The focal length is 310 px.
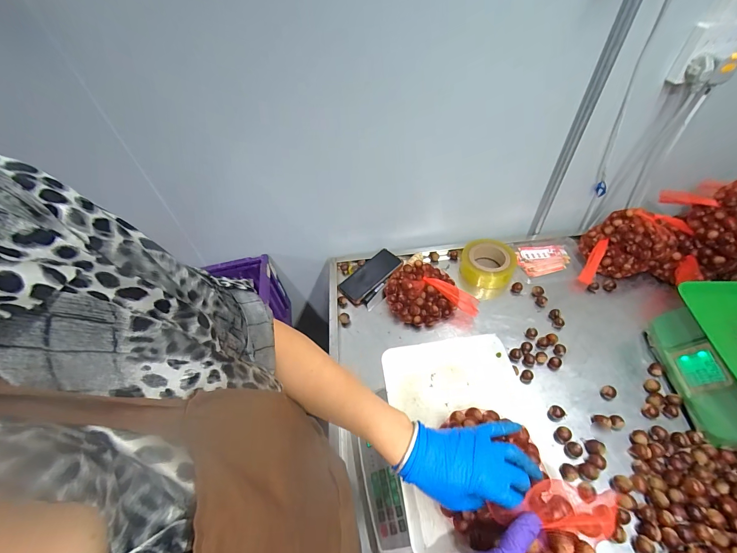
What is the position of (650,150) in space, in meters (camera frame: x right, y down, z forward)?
(0.615, -0.274, 0.688)

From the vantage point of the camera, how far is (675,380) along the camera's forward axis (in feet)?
1.86

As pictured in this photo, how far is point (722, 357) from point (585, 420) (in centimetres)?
23.5

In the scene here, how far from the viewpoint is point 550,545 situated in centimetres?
31.5

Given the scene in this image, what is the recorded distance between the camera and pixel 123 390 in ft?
0.56

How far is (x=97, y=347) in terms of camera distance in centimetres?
16.6

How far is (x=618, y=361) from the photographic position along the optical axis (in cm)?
60.8

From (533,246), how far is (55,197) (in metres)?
0.87

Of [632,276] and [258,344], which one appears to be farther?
[632,276]

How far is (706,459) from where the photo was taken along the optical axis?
0.48 meters

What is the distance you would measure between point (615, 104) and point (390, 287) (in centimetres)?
58.2

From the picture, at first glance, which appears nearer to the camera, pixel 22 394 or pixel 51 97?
pixel 22 394

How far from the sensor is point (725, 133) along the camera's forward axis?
1.00 m

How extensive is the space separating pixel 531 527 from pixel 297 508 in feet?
0.77

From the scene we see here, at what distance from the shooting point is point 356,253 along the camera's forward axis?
84.3 centimetres

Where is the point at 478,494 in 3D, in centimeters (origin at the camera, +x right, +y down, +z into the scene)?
(11.6, 23.0, 33.3)

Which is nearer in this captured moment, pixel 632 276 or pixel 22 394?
pixel 22 394

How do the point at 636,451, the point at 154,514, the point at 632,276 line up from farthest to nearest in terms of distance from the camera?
the point at 632,276 → the point at 636,451 → the point at 154,514

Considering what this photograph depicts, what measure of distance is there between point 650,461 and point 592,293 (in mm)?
341

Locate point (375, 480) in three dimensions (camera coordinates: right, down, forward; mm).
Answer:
(10, 312, 480)

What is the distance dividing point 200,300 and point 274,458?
140mm

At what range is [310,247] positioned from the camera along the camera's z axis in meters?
0.82

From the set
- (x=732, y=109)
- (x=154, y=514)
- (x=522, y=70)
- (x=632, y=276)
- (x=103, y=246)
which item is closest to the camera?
(x=154, y=514)
